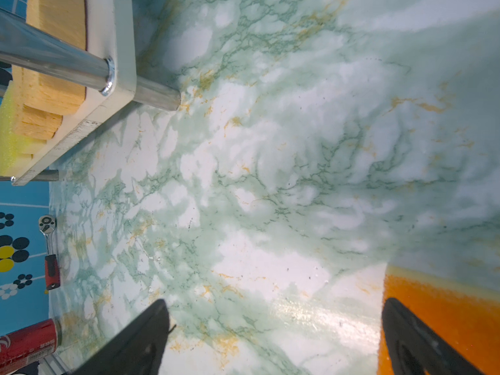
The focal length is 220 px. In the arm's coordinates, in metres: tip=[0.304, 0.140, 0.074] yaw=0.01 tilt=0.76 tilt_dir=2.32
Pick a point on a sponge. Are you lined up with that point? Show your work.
Sponge: at (54, 13)
Spot straight below the gripper: (324, 270)
Gap right in the image: about -0.217 m
Gap up in the image: about 0.203 m
Image right, in the arm's axes = (cos(yaw), sin(yaw)) = (cos(0.01), sin(0.01)) = (1.000, 0.010)
Image up, in the arm's axes = (-sin(yaw), cos(yaw)) = (-0.010, 1.000)
Move = gap right * image right + gap up * image up = -0.217 * (1.000, 0.010) + 0.203 * (-0.010, 1.000) = (-0.219, 0.201) m
Goal = tip + move = (0.304, 0.140) + (-0.219, 0.201) = (0.085, 0.341) m
Distance to move = sqrt((-0.219)^2 + 0.201^2) = 0.297 m
Lined up (within 0.02 m)? 0.297 >= 0.02, so no
